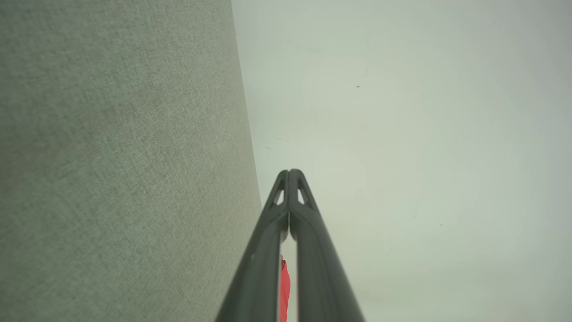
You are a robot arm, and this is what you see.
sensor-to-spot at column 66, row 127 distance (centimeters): 12.0
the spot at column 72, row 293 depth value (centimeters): 12.2
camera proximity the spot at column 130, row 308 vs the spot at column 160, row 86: spot at column 130, row 308
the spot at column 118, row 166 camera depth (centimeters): 15.4
